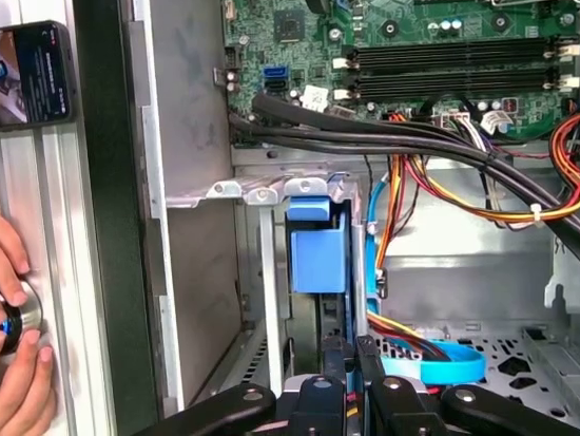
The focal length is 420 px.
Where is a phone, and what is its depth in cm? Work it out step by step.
Position in the image: (30, 65)
Edges: (21, 24), (33, 127)
Apparent span = sqrt((33 - 21)^2 + (127 - 24)^2) = 104 px
Actual span: about 8.0 cm
Distance from the camera = focal length * actual span / apparent span = 420 * 8.0 / 104 = 32.3 cm
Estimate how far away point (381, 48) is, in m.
0.290
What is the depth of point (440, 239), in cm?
32.3
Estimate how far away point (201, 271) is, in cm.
25.9
